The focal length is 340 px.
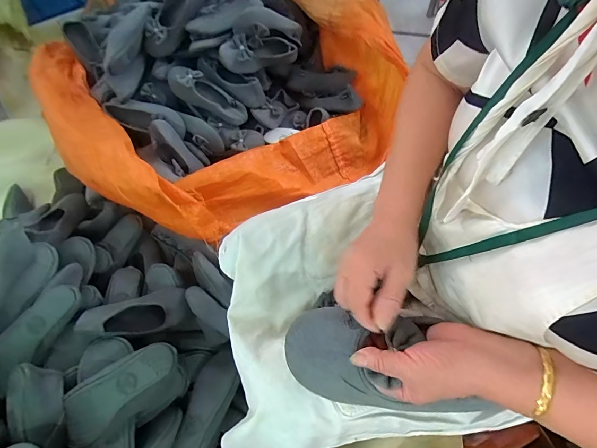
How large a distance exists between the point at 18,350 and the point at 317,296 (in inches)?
23.16

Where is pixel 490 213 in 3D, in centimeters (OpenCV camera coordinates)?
(15.1, -0.9, 26.4)

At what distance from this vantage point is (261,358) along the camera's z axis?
16.90 inches

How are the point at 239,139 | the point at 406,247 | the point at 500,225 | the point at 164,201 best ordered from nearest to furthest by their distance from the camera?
the point at 500,225, the point at 406,247, the point at 164,201, the point at 239,139

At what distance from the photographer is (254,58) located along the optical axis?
969 mm

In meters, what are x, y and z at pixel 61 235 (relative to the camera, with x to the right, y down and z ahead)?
(-0.565, 0.029, 0.797)

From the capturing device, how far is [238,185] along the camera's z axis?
0.895 m

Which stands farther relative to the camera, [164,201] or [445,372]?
[164,201]

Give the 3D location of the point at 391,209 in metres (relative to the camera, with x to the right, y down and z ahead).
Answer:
(0.101, -0.016, 0.365)

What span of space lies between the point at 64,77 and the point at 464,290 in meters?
1.354

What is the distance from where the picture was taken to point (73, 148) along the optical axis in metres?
0.774

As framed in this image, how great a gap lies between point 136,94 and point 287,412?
0.978 meters

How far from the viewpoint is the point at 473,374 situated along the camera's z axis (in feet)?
0.959

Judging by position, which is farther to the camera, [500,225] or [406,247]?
[406,247]

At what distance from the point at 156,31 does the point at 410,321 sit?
1048 millimetres

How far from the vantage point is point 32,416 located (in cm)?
55.6

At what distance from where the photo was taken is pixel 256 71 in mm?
1009

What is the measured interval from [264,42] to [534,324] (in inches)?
38.34

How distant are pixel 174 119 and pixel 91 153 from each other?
0.271m

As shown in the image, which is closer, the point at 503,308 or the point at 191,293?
the point at 503,308

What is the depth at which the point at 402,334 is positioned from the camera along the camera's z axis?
0.357 metres

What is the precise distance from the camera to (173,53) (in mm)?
1028

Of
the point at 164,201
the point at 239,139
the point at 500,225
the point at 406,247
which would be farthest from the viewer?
the point at 239,139
